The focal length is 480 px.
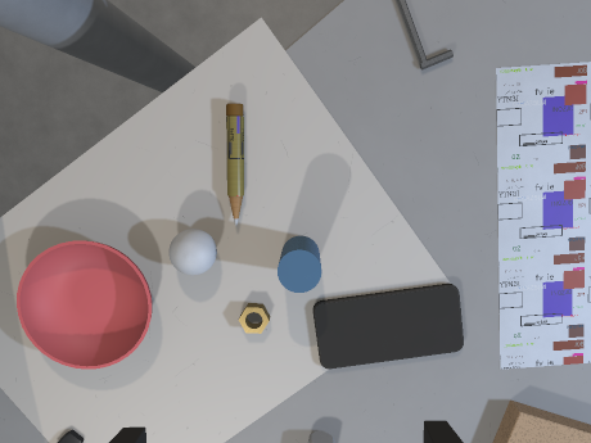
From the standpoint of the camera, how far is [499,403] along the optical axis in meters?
0.48

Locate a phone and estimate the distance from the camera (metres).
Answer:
(388,325), 0.462 metres

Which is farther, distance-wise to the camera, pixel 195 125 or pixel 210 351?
pixel 210 351

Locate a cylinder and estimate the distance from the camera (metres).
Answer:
(299, 265), 0.395 metres

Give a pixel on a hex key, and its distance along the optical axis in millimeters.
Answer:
[415, 36], 424 millimeters

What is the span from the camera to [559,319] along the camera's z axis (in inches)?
18.34

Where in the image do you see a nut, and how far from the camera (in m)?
[255,326], 0.465 m

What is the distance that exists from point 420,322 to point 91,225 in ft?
1.08

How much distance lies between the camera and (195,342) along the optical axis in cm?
47.8

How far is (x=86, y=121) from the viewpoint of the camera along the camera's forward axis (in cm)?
129.1

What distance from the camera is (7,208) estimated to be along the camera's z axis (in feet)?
4.37

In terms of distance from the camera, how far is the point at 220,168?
452mm

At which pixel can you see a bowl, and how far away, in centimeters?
(84, 304), 47.1 centimeters

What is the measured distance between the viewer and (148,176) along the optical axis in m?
0.46

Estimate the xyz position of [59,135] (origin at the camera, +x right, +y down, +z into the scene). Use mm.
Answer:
(-628, -230, 1298)

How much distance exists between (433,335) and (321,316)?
0.11m

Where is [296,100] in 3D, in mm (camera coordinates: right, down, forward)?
(1, -112, 441)

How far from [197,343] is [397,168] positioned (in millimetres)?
261

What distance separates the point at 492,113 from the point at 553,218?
11.9cm

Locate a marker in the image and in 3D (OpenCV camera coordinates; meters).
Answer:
[235, 156], at (-0.054, -0.060, 0.434)

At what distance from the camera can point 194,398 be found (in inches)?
19.15
